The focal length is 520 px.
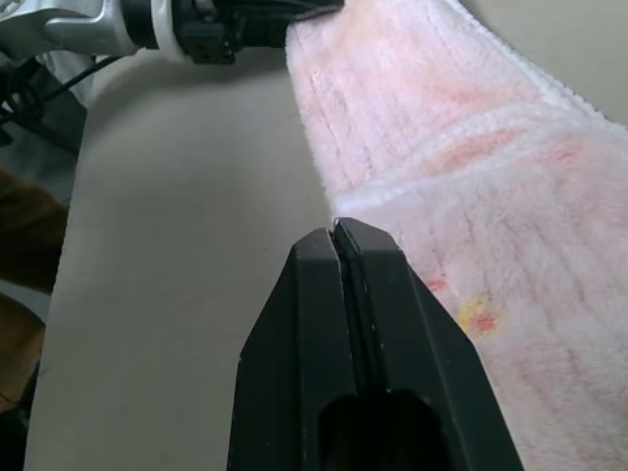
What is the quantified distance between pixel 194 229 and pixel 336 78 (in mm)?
108

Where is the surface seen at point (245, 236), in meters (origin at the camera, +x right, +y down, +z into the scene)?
(-0.032, 0.000, 0.241)

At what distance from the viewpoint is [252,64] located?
1.109 feet

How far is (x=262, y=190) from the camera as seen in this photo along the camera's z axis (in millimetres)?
257

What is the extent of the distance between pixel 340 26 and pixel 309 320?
0.257 metres

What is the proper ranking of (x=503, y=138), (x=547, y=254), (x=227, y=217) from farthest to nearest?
(x=227, y=217)
(x=503, y=138)
(x=547, y=254)

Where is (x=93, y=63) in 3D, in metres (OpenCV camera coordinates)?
(-0.185, -0.145, 0.415)

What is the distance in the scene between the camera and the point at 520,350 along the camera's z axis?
133 mm

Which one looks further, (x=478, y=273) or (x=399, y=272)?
(x=478, y=273)

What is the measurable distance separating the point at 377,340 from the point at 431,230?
0.372ft

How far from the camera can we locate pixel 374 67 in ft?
0.853

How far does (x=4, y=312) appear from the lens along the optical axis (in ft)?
2.525

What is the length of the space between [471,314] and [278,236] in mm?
106

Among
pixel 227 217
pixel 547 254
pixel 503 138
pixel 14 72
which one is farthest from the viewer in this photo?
pixel 14 72

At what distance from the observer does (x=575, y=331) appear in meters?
0.132

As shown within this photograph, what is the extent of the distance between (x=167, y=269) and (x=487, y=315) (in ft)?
0.512

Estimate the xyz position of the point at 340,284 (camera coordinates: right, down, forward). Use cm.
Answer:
(0.4, 0.7, 7.3)

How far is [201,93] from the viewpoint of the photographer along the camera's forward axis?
1.124 ft

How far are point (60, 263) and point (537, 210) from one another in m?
0.247

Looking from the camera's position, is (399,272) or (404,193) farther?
(404,193)

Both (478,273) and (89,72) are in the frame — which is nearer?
(478,273)

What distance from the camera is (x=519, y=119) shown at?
0.198 m

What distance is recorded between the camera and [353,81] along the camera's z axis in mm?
262
